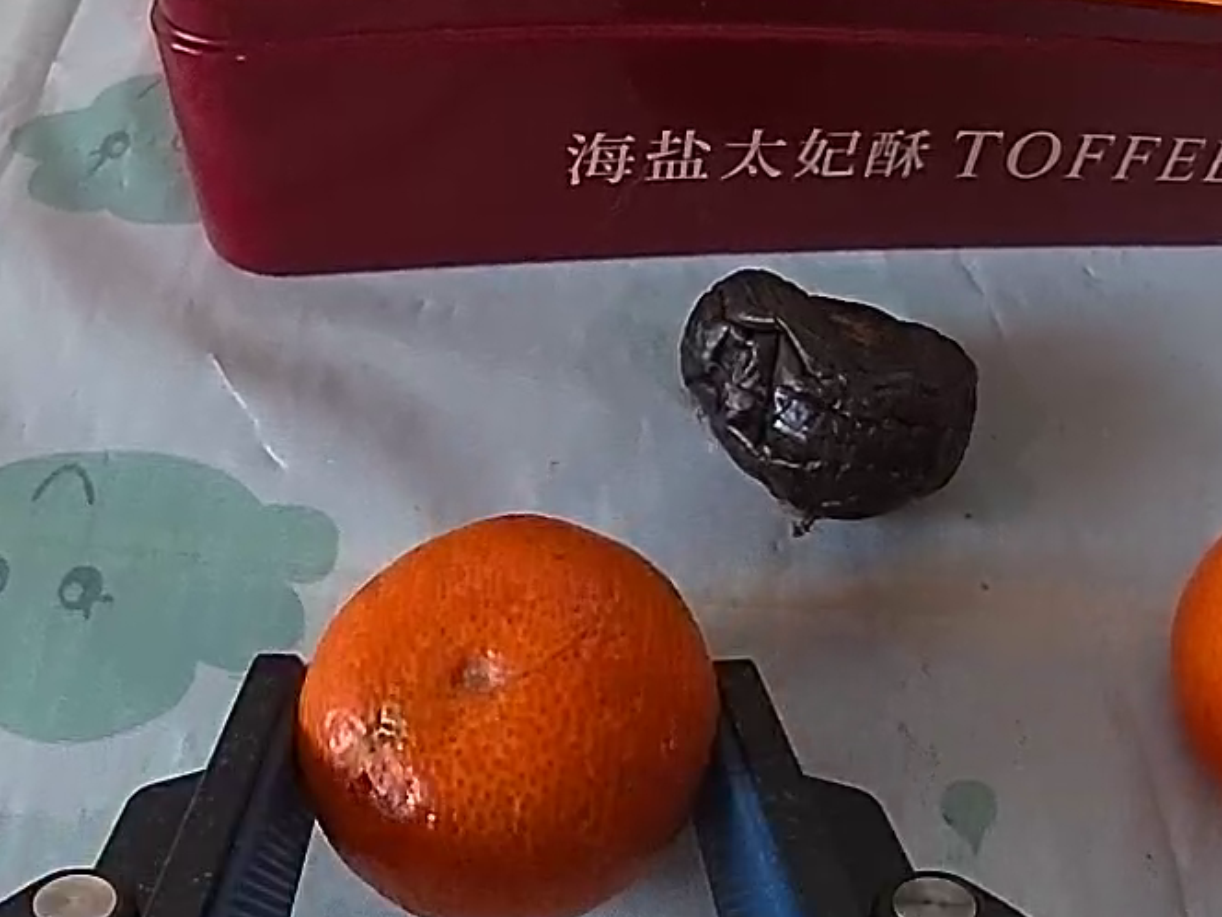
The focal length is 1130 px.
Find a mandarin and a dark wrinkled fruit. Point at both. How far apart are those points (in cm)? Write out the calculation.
Mandarin: at (508, 702), depth ≈ 9.6 cm
Dark wrinkled fruit: at (836, 402), depth ≈ 12.6 cm
Difference in the image plane ≈ 4.6 cm
Depth difference = 12.6 − 9.6 = 3.0 cm
Distance = √(difference in the image plane² + depth difference²) = √(4.6² + 3.0²) = 5.5 cm
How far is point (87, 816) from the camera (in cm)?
12.2
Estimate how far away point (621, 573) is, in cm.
10.7
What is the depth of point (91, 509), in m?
0.150
